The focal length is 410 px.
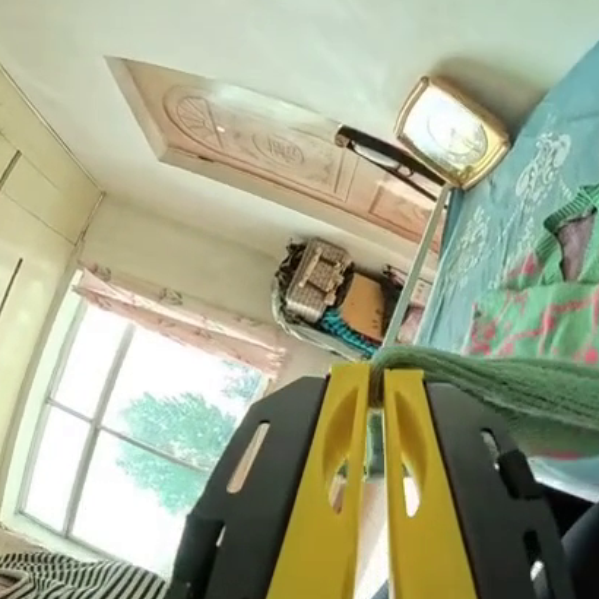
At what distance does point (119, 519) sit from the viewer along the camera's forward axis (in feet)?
13.102

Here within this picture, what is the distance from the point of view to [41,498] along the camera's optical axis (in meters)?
4.092

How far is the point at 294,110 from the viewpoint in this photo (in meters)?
2.093

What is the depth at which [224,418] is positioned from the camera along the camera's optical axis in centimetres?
412.9

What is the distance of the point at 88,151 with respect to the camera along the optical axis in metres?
3.485

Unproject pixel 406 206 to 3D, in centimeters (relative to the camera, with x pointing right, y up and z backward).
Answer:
(66.6, 60.7, -254.5)

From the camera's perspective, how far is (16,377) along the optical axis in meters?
3.933

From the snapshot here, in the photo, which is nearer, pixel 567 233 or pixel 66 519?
pixel 567 233

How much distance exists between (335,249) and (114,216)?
8.433 feet

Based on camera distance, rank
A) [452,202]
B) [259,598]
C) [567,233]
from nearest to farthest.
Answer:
[259,598] < [567,233] < [452,202]

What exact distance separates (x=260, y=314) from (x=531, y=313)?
3514 mm

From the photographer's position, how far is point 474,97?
1351mm

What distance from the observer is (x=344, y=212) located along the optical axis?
119.61 inches

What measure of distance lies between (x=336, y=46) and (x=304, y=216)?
1.714 m

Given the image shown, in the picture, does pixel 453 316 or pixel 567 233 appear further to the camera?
pixel 453 316

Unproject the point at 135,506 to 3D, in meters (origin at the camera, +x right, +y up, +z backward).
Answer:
(-1.917, -2.182, -4.017)

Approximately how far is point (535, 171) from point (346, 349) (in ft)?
8.404

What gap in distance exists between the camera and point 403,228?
2.884m

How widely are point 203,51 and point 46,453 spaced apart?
4.537 meters

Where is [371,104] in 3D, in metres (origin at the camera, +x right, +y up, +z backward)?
(0.282, 0.852, -1.677)

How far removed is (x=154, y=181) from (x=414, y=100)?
279.9cm

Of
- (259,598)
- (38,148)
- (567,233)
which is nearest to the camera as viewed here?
(259,598)

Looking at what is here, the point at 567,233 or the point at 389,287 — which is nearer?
the point at 567,233
